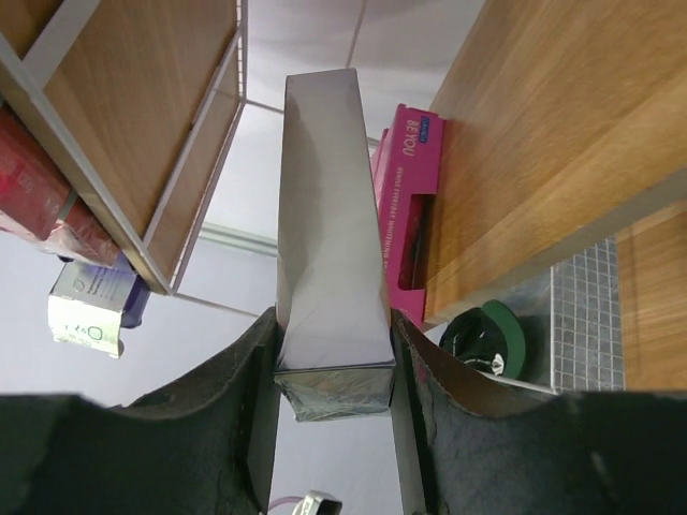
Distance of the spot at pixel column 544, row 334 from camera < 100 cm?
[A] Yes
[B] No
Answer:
[A]
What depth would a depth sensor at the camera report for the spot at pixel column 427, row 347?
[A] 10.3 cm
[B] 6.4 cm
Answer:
[A]
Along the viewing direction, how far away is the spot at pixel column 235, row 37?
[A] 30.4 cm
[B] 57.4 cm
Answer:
[A]
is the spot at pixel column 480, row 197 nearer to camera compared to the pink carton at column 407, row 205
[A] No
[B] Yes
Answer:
[B]
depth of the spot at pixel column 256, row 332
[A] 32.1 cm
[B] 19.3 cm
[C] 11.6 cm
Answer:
[C]
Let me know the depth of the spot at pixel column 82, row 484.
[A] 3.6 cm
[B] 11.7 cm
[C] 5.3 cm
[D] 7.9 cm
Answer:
[A]
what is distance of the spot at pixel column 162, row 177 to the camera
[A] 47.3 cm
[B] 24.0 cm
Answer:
[B]
